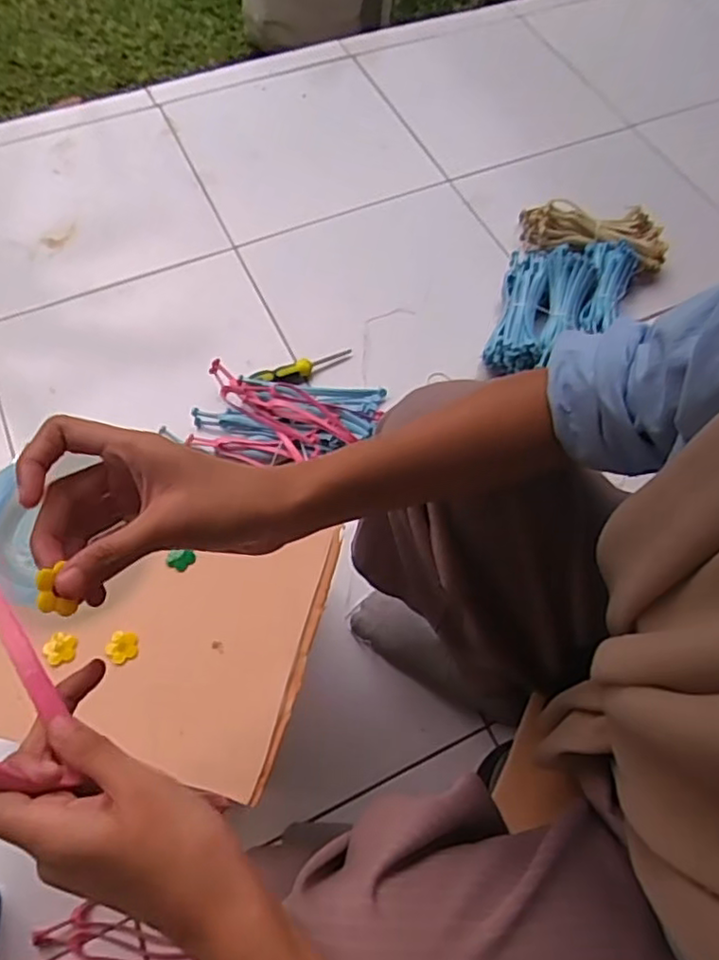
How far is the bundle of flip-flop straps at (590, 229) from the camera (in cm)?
99.1
